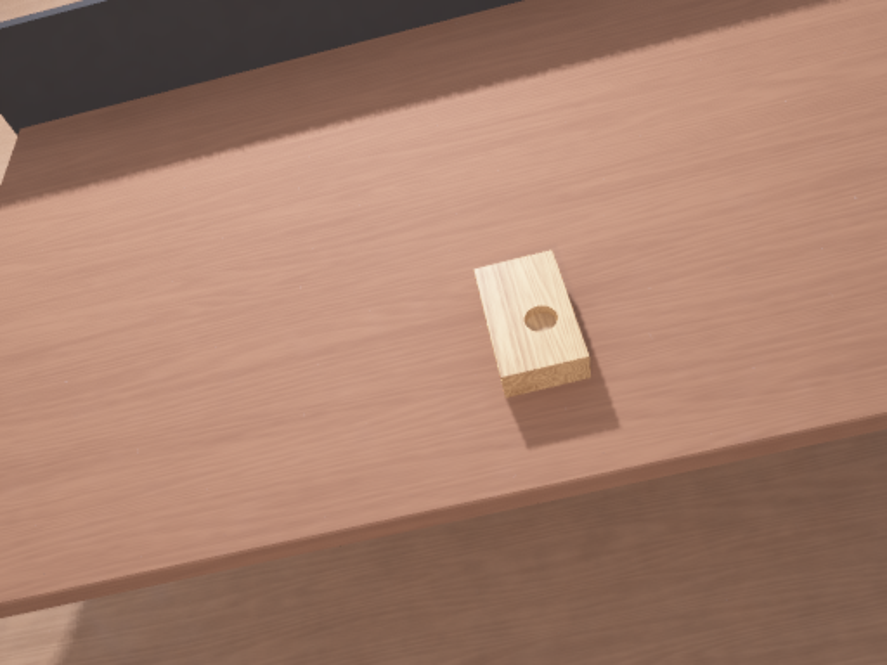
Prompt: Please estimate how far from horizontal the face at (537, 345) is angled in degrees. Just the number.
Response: 0

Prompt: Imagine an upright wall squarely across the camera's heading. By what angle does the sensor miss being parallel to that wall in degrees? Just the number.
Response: 51

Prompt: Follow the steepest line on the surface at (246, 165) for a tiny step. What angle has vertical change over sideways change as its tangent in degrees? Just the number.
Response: 0

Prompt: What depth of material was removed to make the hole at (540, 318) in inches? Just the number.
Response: 0.5

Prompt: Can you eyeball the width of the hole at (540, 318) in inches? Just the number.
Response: 1.3

